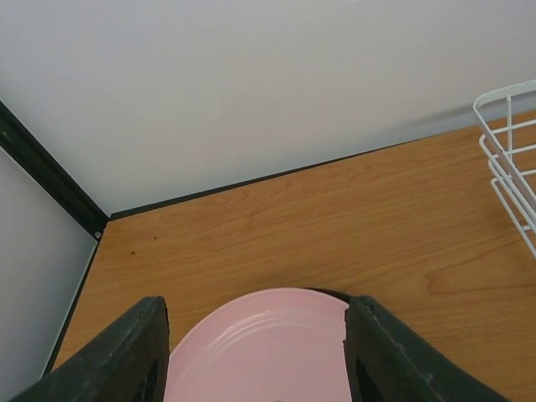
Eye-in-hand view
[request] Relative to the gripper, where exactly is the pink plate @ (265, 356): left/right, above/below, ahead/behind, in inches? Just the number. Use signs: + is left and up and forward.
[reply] [-0.4, -7.3, 5.9]
